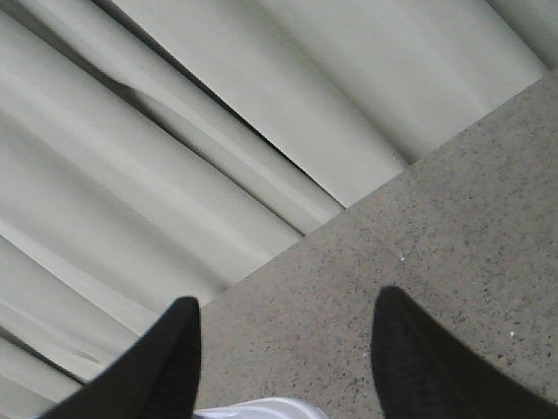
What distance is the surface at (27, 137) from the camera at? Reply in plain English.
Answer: The distance from the camera to the surface at (27, 137) is 0.673 meters.
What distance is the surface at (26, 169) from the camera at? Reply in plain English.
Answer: The distance from the camera to the surface at (26, 169) is 0.681 meters.
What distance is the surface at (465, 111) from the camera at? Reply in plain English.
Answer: The distance from the camera to the surface at (465, 111) is 0.527 meters.
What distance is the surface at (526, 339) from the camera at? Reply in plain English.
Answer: The distance from the camera to the surface at (526, 339) is 0.320 meters.
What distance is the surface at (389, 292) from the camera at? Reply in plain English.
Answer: The distance from the camera to the surface at (389, 292) is 0.110 meters.
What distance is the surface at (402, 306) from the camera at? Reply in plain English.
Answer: The distance from the camera to the surface at (402, 306) is 0.101 meters.
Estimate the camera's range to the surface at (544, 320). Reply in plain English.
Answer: The camera sees the surface at (544, 320) at a depth of 0.319 meters.
